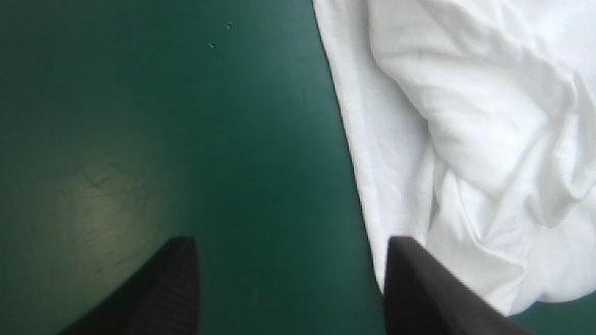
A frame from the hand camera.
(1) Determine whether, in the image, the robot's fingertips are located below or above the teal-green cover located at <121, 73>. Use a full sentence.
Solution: The robot's fingertips appear below the teal-green cover located at <121, 73> in the image.
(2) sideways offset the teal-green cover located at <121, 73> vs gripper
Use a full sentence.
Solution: Laterally, the teal-green cover located at <121, 73> lies away from the gripper tips by 0.092 meters to the left.
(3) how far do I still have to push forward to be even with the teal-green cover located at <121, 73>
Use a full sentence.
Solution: Along the tool axis, the teal-green cover located at <121, 73> sits beyond the tool tip by 0.169 meters.
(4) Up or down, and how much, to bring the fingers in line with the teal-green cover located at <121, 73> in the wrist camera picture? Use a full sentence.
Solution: In end-effector coordinates, the vertical delta from the gripper's pointing axis to the teal-green cover located at <121, 73> is 0.008 meters up.
